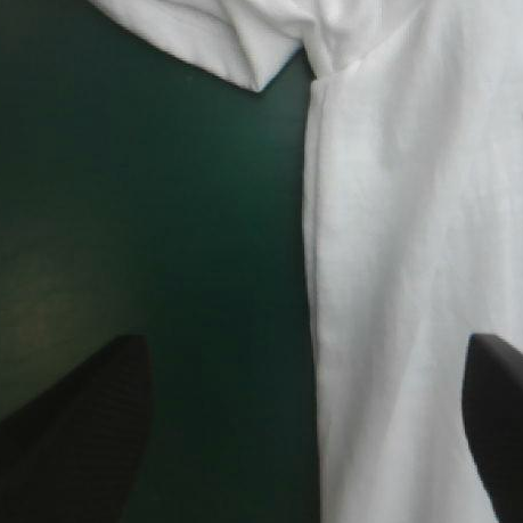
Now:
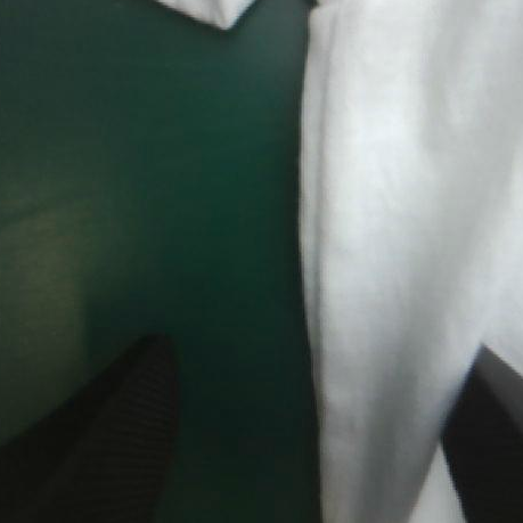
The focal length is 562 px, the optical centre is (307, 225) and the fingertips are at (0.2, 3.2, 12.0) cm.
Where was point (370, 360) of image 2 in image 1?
[352, 311]
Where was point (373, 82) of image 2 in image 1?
[349, 123]
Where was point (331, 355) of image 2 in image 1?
[324, 307]
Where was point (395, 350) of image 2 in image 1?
[369, 301]
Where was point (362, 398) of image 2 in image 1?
[347, 338]
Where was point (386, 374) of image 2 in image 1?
[363, 318]
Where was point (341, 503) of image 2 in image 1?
[333, 417]
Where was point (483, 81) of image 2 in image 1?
[416, 122]
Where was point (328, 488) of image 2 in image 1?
[323, 408]
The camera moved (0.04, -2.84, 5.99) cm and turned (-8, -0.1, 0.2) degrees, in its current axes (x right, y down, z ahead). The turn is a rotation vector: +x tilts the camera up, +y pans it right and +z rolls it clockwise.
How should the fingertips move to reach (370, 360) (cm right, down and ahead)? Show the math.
Same point in image 1: (352, 311)
Lens distortion: small
With the camera's turn undone = (352, 311) rotated by (8, 0.1, -0.2) degrees = (353, 232)
Shift in y = 232 - 360 = -128 px
Pixels from centre = 232 - 225 = 7 px
Depth = (focal length * move down - pixels from centre * move ahead) / shift = (562 * (-2.84) - 7 * 5.99) / (-128) = (-1596.08 - 41.93) / (-128) = -1638.01 / (-128) = 12.8 cm
Right of the camera = (x - centre x) * depth / focal length = (370 - 307) * 12.8 / 562 = 1.4 cm
Down from the camera = (y - centre y) * depth / focal length = (360 - 225) * 12.8 / 562 = 3.1 cm
Offset = (right, down, depth) - fingertips = (1.4, 3.1, 12.8) - (0.2, 3.2, 12.0) = (1.2, -0.1, 0.8) cm
Between the fingers? maybe
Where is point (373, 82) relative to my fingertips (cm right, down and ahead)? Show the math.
Same point in image 1: (349, 123)
Lens distortion: small
With the camera's turn undone = (349, 123) rotated by (8, 0.1, -0.2) degrees = (351, 39)
Shift in y = 39 - 82 = -43 px
Pixels from centre = 39 - 225 = -186 px
Depth = (focal length * move down - pixels from centre * move ahead) / shift = (562 * (-2.84) - (-186) * 5.99) / (-43) = (-1596.08 - (-1114.14)) / (-43) = -481.94 / (-43) = 11.2 cm
Right of the camera = (x - centre x) * depth / focal length = (373 - 307) * 11.2 / 562 = 1.3 cm
Down from the camera = (y - centre y) * depth / focal length = (82 - 225) * 11.2 / 562 = -2.8 cm
Offset = (right, down, depth) - fingertips = (1.3, -2.8, 11.2) - (0.2, 3.2, 12.0) = (1.1, -6.0, -0.8) cm
Between the fingers? no
